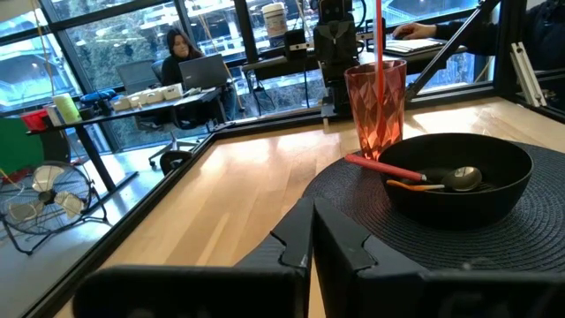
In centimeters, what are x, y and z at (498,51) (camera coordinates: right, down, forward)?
(47.6, -24.6, 63.2)

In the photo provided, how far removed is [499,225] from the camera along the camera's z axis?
0.997ft

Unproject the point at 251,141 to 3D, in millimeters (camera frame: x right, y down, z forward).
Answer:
(-88, -52, 742)

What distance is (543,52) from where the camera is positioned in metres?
0.699

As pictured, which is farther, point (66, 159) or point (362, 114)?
point (66, 159)

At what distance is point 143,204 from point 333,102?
0.544m

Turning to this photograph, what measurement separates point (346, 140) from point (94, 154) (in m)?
2.844

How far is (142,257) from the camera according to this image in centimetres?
38.9

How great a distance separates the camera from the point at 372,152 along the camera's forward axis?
470mm

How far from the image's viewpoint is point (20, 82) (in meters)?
3.565

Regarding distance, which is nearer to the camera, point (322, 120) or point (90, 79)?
point (322, 120)

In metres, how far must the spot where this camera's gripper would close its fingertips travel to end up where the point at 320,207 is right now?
0.016

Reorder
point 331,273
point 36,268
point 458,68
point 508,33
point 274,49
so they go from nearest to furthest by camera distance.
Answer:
point 331,273, point 508,33, point 274,49, point 36,268, point 458,68

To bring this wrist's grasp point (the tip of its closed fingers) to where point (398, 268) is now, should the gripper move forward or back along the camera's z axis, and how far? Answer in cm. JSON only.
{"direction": "back", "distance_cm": 5.2}

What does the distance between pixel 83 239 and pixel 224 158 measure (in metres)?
2.164

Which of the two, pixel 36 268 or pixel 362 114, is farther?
pixel 36 268

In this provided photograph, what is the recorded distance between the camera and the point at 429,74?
0.679 meters

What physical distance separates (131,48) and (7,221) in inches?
84.48

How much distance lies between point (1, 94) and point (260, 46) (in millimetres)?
4249

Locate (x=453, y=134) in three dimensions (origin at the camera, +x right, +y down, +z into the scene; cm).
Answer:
(24.0, -3.9, 40.6)

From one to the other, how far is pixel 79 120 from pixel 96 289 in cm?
287.6

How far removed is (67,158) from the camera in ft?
8.865

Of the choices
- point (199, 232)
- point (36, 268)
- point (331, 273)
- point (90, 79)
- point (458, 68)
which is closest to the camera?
point (331, 273)

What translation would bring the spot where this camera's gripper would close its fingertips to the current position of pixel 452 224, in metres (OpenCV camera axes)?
(0.172, 0.050, 0.200)

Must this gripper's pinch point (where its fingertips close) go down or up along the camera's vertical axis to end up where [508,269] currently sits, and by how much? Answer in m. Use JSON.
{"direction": "down", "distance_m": 0.078}

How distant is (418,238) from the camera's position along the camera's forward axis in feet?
1.020

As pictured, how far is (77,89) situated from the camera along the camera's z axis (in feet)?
11.692
